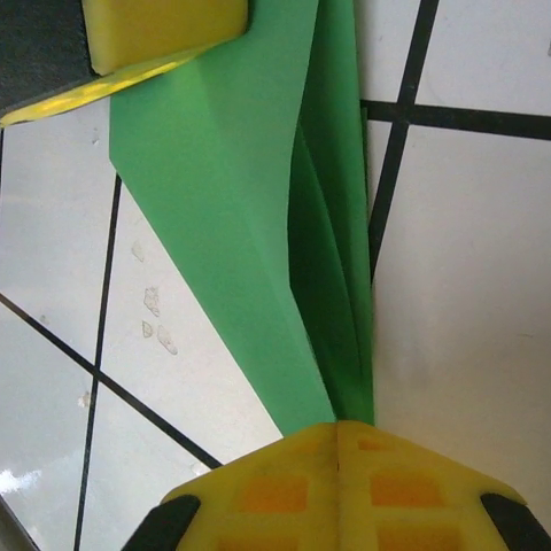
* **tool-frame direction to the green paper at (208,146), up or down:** Up
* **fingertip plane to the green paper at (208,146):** 0.049 metres
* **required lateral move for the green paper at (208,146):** Left
